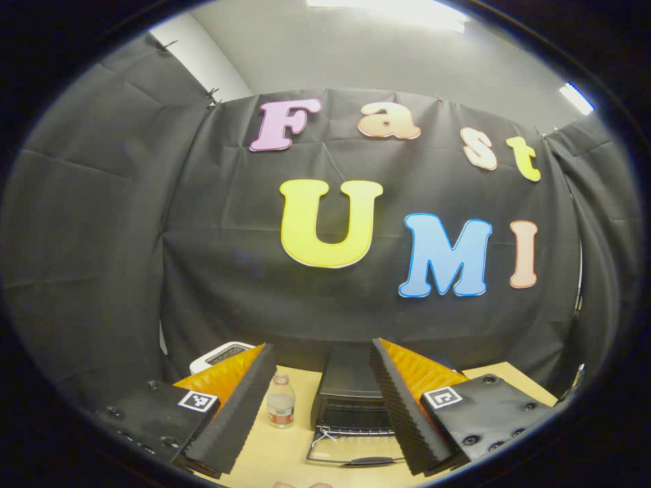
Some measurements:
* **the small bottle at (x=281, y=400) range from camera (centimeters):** 31.8
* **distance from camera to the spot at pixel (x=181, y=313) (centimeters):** 69.5
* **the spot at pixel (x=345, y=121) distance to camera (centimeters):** 76.1
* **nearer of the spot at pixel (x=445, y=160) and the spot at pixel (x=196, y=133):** spot at pixel (x=445, y=160)
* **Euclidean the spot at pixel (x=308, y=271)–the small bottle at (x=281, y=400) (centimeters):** 45.0
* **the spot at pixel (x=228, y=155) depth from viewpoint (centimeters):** 78.6
